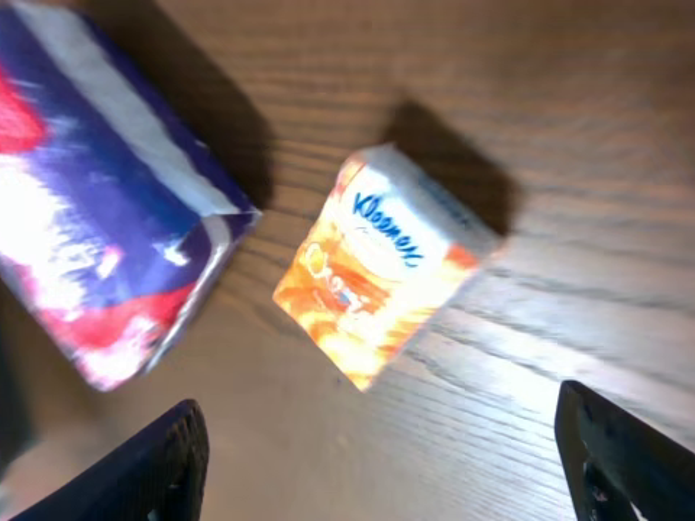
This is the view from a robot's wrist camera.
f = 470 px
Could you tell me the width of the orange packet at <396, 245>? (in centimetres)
It measures about 4.9 centimeters.
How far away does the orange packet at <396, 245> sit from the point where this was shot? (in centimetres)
Estimated at 14.3 centimeters.
